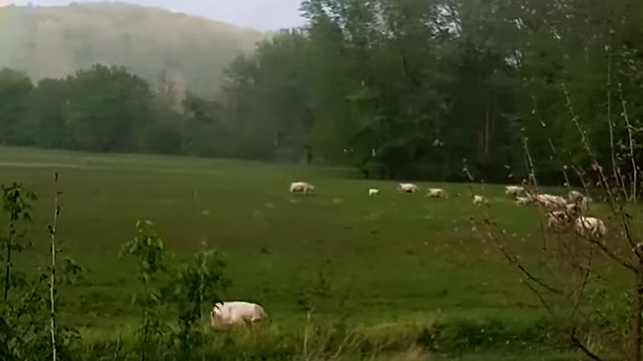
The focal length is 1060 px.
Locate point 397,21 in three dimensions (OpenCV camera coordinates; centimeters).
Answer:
(503, -1057, 7029)

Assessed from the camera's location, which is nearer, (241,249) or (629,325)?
(629,325)

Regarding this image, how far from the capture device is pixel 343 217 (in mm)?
39101

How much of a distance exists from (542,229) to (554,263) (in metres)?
0.44

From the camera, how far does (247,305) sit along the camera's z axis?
18.8 metres

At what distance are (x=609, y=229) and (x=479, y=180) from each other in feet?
142

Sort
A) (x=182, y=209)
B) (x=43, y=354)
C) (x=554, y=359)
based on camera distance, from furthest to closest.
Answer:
1. (x=182, y=209)
2. (x=554, y=359)
3. (x=43, y=354)

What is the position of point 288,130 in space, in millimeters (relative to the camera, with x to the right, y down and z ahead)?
(-1894, -2910, 61655)

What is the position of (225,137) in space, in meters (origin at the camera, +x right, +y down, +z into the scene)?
(-5.36, -2.43, 59.59)

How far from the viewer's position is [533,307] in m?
20.4

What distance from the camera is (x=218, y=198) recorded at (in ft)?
143

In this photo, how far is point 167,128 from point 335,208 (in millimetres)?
22724

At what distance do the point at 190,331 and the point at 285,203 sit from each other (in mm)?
38275

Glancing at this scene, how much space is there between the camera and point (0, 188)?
5336 millimetres

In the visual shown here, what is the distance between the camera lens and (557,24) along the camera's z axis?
59043mm

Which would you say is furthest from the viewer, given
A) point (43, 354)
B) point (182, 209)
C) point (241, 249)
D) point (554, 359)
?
point (182, 209)

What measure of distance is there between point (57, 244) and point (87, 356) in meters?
1.98

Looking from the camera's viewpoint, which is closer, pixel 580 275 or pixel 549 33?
pixel 580 275

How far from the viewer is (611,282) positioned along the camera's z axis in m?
11.0

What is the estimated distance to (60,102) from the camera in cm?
6353

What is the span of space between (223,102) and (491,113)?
16.5 metres

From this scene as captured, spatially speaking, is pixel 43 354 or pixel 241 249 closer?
pixel 43 354

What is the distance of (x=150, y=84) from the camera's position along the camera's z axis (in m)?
71.5
